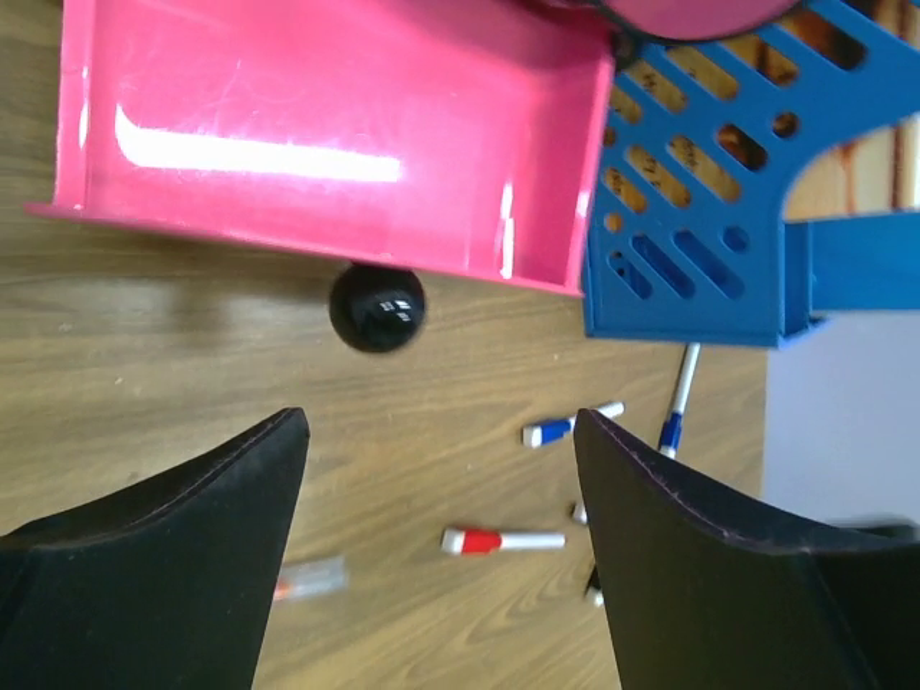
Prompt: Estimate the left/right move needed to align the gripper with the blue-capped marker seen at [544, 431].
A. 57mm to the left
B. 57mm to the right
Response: B

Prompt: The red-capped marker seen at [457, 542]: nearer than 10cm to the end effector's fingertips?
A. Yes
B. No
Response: B

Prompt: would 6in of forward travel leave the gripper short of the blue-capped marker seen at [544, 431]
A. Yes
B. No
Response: B

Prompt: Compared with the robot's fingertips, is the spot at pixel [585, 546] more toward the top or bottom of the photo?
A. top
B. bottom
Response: B

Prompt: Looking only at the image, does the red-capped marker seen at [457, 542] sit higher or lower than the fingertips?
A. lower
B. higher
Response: A

